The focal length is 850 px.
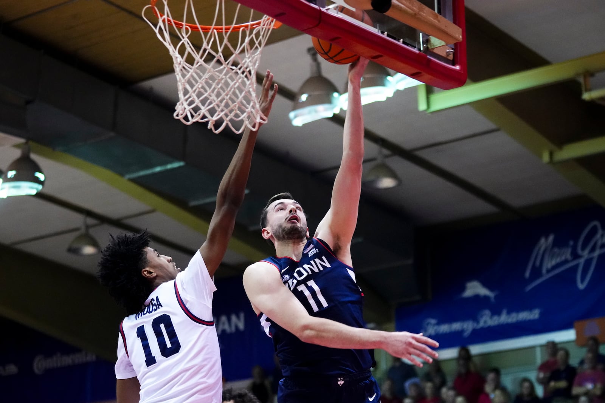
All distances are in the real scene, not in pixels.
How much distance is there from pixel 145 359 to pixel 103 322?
15150mm

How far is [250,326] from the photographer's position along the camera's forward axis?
17.5 m

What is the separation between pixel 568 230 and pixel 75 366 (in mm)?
11508

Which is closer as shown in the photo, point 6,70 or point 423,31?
point 423,31

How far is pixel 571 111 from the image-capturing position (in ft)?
39.7

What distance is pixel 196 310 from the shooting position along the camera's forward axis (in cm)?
427

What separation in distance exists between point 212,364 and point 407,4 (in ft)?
7.50

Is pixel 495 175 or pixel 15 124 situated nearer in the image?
pixel 15 124

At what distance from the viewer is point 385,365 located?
52.5 feet

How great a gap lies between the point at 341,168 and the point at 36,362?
16.9 metres

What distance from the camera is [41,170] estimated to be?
10.9 metres

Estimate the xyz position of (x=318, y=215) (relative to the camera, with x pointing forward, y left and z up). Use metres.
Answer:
(13.95, -0.26, -0.23)

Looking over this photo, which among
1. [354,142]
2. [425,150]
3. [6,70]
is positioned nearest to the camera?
[354,142]

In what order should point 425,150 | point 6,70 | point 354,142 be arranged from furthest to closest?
point 425,150
point 6,70
point 354,142

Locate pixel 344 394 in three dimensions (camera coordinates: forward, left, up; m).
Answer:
(4.59, -0.23, -1.05)

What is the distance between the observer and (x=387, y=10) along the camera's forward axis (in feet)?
15.5

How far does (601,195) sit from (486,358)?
3.72m

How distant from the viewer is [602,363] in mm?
12930

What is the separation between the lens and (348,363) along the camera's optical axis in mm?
4656

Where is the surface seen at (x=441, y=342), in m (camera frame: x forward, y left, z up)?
(15.65, -2.57, -2.60)

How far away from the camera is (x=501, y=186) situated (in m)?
14.8

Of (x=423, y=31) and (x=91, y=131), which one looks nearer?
(x=423, y=31)

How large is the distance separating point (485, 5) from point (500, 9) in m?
0.20
